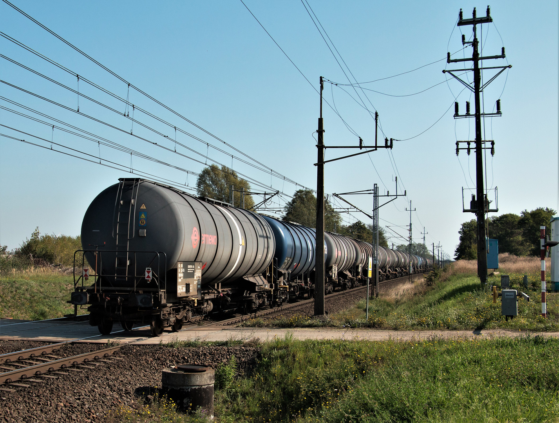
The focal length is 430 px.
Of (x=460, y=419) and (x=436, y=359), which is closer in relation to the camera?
(x=460, y=419)

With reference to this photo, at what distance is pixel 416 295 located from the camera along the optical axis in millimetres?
25406

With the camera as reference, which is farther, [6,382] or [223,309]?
[223,309]

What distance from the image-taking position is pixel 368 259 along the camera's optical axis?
14.6 metres

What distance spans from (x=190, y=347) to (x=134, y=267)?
95.3 inches

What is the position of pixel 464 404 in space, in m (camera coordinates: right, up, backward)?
(2.18, -2.28, -5.14)

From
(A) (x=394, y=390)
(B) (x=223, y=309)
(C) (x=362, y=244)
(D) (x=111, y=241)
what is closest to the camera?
(A) (x=394, y=390)

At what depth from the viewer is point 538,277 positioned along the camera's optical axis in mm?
22234

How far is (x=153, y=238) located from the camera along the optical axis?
1080 cm

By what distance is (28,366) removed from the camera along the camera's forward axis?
7.71m

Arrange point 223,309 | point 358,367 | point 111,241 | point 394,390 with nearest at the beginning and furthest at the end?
point 394,390
point 358,367
point 111,241
point 223,309

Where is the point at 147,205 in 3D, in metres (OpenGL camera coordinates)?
(-3.33, 0.15, -10.99)

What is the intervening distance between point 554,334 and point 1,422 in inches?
433

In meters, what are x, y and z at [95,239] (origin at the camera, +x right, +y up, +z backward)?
(-4.76, -0.73, -11.23)

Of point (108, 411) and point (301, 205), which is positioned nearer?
point (108, 411)

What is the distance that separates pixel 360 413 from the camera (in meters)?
5.49

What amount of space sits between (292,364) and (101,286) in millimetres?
5672

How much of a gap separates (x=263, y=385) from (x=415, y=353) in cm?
288

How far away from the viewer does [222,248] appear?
12750mm

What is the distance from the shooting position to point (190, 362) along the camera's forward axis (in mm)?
8664

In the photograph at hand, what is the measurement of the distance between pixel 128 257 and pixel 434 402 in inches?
320

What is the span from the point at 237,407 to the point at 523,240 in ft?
277

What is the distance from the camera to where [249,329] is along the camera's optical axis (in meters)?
12.1
